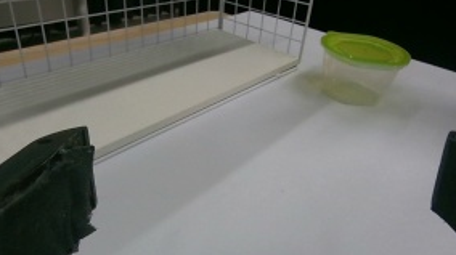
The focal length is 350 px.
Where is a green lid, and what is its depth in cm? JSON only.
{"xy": [374, 50], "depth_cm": 43.0}
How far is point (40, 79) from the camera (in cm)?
36.6
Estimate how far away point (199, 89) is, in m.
0.387
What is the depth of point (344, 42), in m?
0.435
